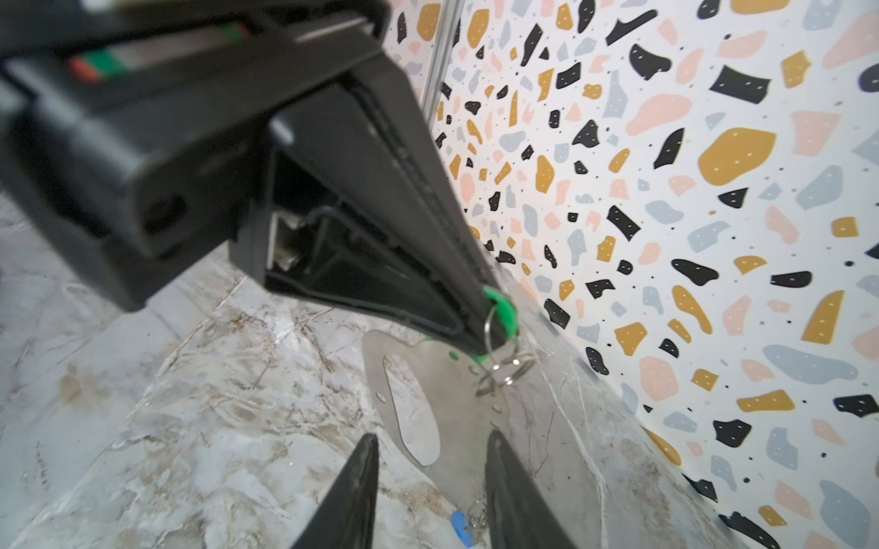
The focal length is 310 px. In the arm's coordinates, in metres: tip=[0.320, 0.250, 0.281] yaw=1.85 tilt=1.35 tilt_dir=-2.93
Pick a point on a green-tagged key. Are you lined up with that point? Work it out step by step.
Green-tagged key: at (502, 311)
Spot straight below the gripper: below the picture
Offset right in the picture ~ 0.011 m
Offset up in the picture ~ 0.022 m
Picture right, in the arm's axes = (cos(yaw), sin(yaw)) = (cos(1.85), sin(1.85)) = (-0.276, 0.961)
Picture up, in the arm's axes = (-sin(yaw), cos(yaw)) = (-0.961, -0.276)
Move = offset right * picture right + offset up * picture up = 0.011 * (-0.276, 0.961) + 0.022 * (-0.961, -0.276) = (-0.024, 0.004) m
Target = tip + move = (0.320, 0.250) + (-0.024, 0.004) = (0.296, 0.254) m
Length of the move = sqrt((-0.024)**2 + 0.004**2) = 0.024 m
Lined up (within 0.02 m)? 0.024 >= 0.02, so no
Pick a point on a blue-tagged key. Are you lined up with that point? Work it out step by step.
Blue-tagged key: at (459, 523)
Spot straight below the gripper: below the picture
Offset right in the picture ~ 0.110 m
Offset up in the picture ~ 0.046 m
Picture right, in the arm's axes = (cos(yaw), sin(yaw)) = (cos(1.85), sin(1.85)) = (-0.276, 0.961)
Picture up, in the arm's axes = (-sin(yaw), cos(yaw)) = (-0.961, -0.276)
Move = offset right * picture right + offset up * picture up = 0.110 * (-0.276, 0.961) + 0.046 * (-0.961, -0.276) = (-0.075, 0.093) m
Target = tip + move = (0.320, 0.250) + (-0.075, 0.093) = (0.245, 0.343) m
Length of the move = sqrt((-0.075)**2 + 0.093**2) = 0.119 m
Lined up (within 0.02 m)? 0.119 >= 0.02, so no
